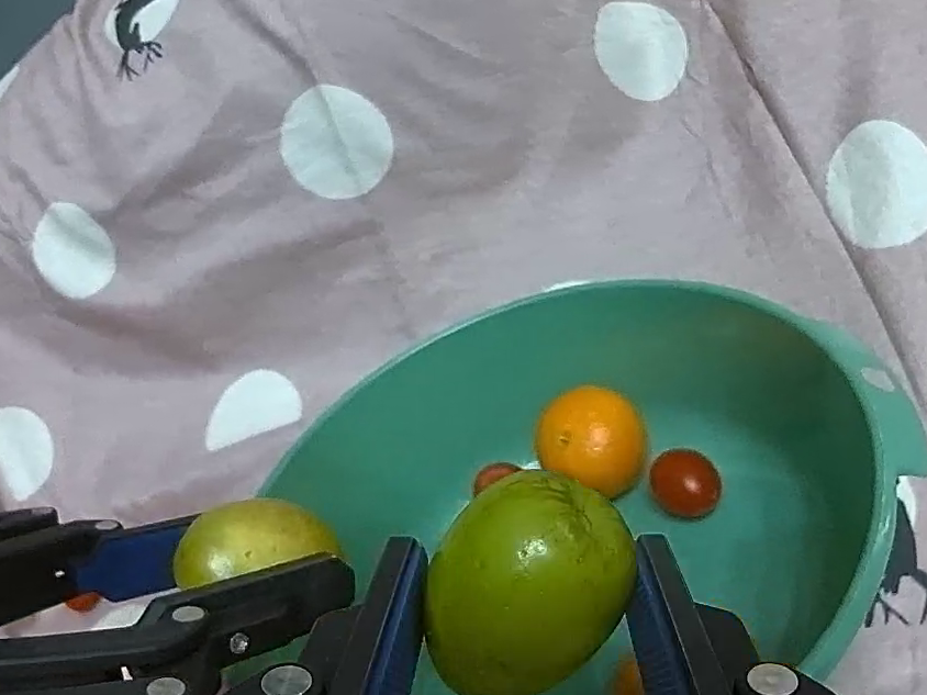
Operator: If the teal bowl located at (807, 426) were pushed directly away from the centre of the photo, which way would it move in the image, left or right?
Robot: right
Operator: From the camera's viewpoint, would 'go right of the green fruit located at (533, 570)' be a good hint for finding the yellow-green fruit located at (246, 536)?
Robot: no
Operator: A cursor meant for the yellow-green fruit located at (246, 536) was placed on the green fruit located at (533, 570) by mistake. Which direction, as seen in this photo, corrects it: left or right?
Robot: left
